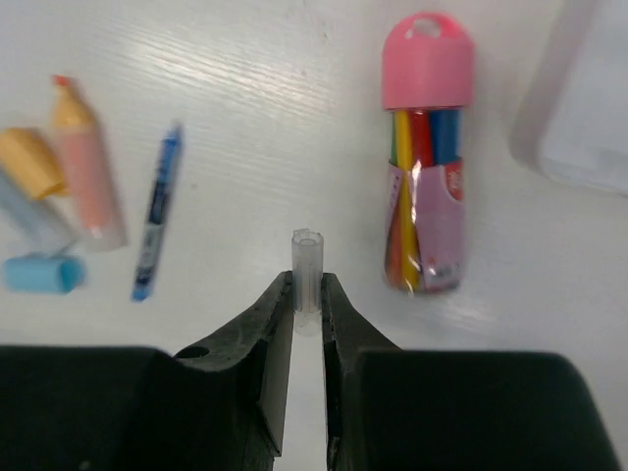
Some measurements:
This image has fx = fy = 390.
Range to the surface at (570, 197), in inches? 8.5 inches.
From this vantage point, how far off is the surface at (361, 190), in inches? 8.8 inches.
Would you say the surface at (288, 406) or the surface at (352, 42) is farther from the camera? The surface at (288, 406).
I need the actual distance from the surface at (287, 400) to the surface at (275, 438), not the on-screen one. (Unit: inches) 7.7 inches.
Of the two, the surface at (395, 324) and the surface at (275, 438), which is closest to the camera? The surface at (275, 438).
